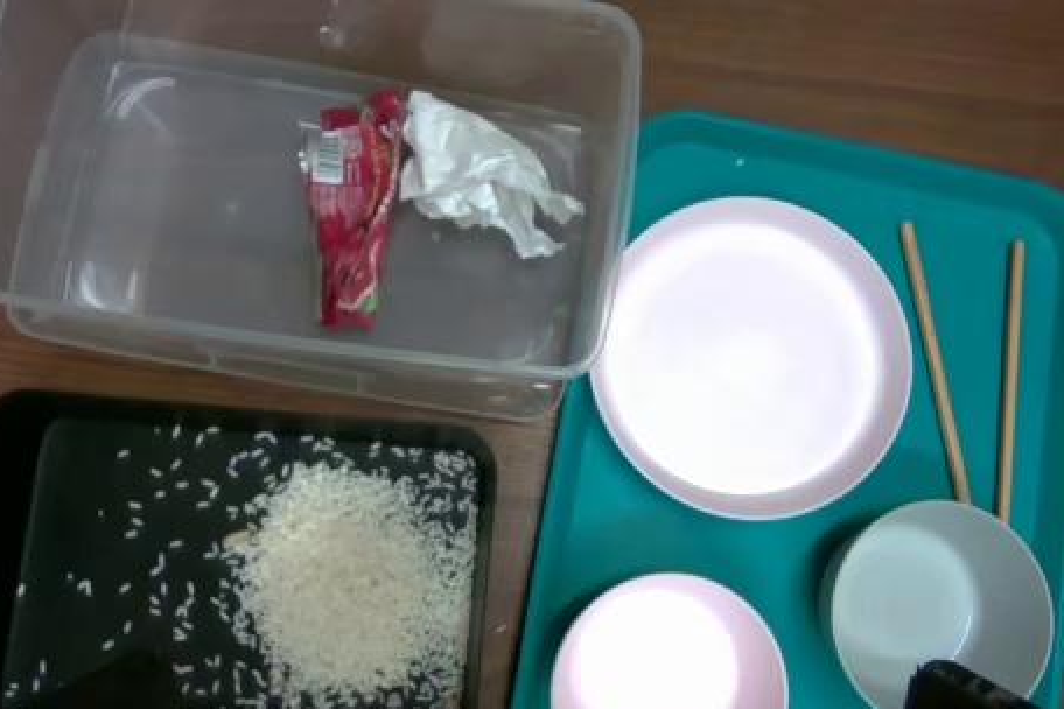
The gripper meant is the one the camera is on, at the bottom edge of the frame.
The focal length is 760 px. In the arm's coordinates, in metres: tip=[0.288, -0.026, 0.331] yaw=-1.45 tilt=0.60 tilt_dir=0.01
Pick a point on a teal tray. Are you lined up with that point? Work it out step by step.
Teal tray: at (619, 532)
Where the gripper would land if lowered straight down: (500, 563)
Offset right in the picture ≈ 0.068 m
Offset up in the picture ≈ 0.018 m
Picture right, in the arm's axes = (cos(yaw), sin(yaw)) = (cos(-1.45), sin(-1.45)) = (0.121, -0.993)
Picture up, in the arm's axes = (-sin(yaw), cos(yaw)) = (0.993, 0.121)
Move = offset right × picture right + offset up × picture up = 0.068 × (0.121, -0.993) + 0.018 × (0.993, 0.121) = (0.026, -0.065) m
New position = tip + move = (0.288, -0.026) + (0.026, -0.065) = (0.314, -0.091) m
Distance to move = √(0.026² + (-0.065)²) = 0.070 m
Lined up (within 0.02 m)? 0.070 ≥ 0.02, so no
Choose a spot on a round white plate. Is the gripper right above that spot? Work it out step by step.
Round white plate: at (754, 369)
Where the gripper would land if lowered straight down: (500, 563)
Offset right in the picture ≈ 0.148 m
Offset up in the picture ≈ 0.114 m
Picture right, in the arm's axes = (cos(yaw), sin(yaw)) = (cos(-1.45), sin(-1.45)) = (0.121, -0.993)
Picture up, in the arm's axes = (-sin(yaw), cos(yaw)) = (0.993, 0.121)
Move = offset right × picture right + offset up × picture up = 0.148 × (0.121, -0.993) + 0.114 × (0.993, 0.121) = (0.131, -0.133) m
New position = tip + move = (0.288, -0.026) + (0.131, -0.133) = (0.419, -0.159) m
Distance to move = √(0.131² + (-0.133)²) = 0.187 m
Lined up (within 0.02 m)? 0.187 ≥ 0.02, so no
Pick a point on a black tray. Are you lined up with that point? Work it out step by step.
Black tray: at (38, 532)
Where the gripper would land if lowered straight down: (500, 563)
Offset right in the picture ≈ -0.259 m
Offset up in the picture ≈ 0.014 m
Picture right, in the arm's axes = (cos(yaw), sin(yaw)) = (cos(-1.45), sin(-1.45)) = (0.121, -0.993)
Picture up, in the arm's axes = (-sin(yaw), cos(yaw)) = (0.993, 0.121)
Move = offset right × picture right + offset up × picture up = -0.259 × (0.121, -0.993) + 0.014 × (0.993, 0.121) = (-0.017, 0.259) m
New position = tip + move = (0.288, -0.026) + (-0.017, 0.259) = (0.271, 0.233) m
Distance to move = √((-0.017)² + 0.259²) = 0.260 m
Lined up (within 0.02 m)? 0.260 ≥ 0.02, so no
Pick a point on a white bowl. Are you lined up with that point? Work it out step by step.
White bowl: at (934, 593)
Where the gripper would land if lowered straight down: (500, 563)
Offset right in the picture ≈ 0.250 m
Offset up in the picture ≈ -0.016 m
Picture right, in the arm's axes = (cos(yaw), sin(yaw)) = (cos(-1.45), sin(-1.45)) = (0.121, -0.993)
Picture up, in the arm's axes = (-sin(yaw), cos(yaw)) = (0.993, 0.121)
Move = offset right × picture right + offset up × picture up = 0.250 × (0.121, -0.993) + (-0.016) × (0.993, 0.121) = (0.014, -0.250) m
New position = tip + move = (0.288, -0.026) + (0.014, -0.250) = (0.302, -0.276) m
Distance to move = √(0.014² + (-0.250)²) = 0.250 m
Lined up (within 0.02 m)? 0.250 ≥ 0.02, so no
